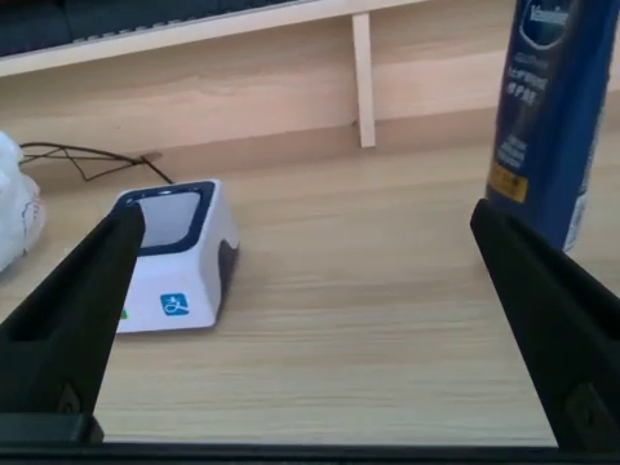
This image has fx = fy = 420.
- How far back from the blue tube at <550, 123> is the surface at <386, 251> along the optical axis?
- Roughly 4.0 in.
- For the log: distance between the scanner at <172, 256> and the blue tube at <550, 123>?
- Roughly 9.0 in.
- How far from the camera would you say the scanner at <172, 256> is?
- Roughly 10.3 in.
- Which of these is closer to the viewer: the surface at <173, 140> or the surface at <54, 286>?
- The surface at <54, 286>.
